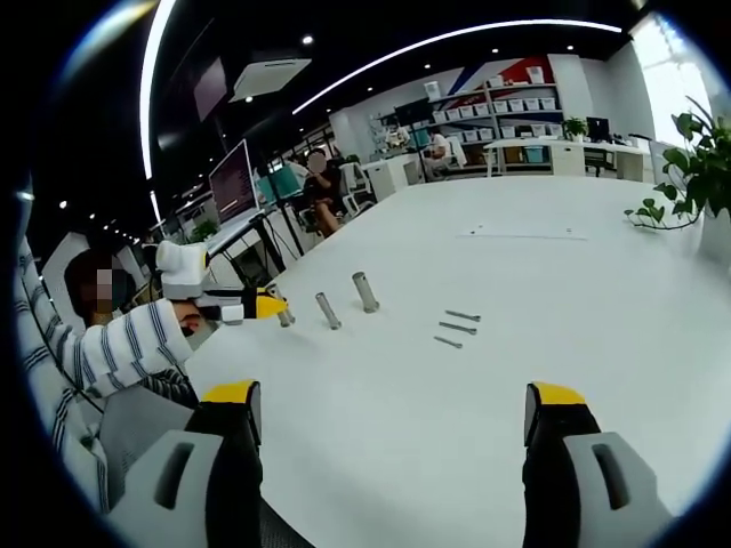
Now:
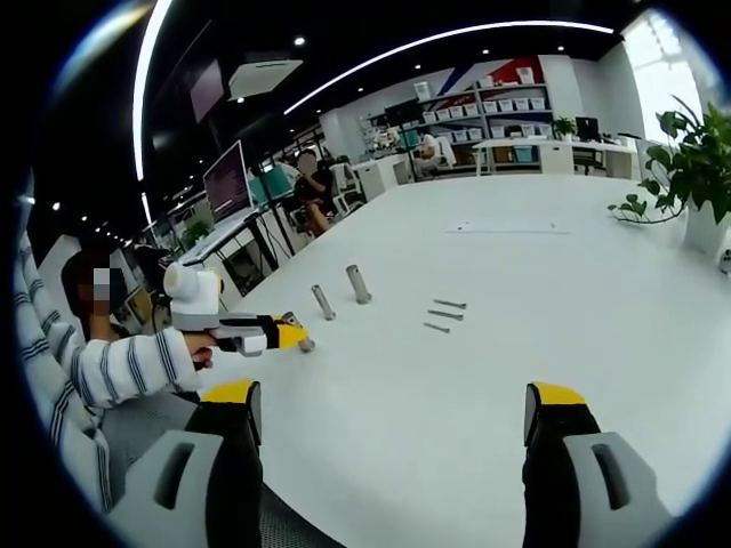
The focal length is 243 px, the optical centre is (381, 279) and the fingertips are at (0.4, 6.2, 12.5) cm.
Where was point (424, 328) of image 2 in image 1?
[435, 342]
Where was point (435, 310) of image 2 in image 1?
[446, 323]
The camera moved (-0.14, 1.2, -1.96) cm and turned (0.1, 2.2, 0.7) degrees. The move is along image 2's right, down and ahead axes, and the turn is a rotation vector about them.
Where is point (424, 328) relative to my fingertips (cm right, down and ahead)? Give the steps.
In image 1: (435, 342)
Lens distortion: too large to triangulate
Estimated depth: about 31.3 cm
Right of the camera: about 5.7 cm
Down from the camera: about 6.5 cm
From the fingertips = (right, down, depth) - fingertips = (5.7, 6.5, 31.3) - (0.4, 6.2, 12.5) = (5.3, 0.3, 18.8) cm
If I closed now, would that point be between the fingertips? no
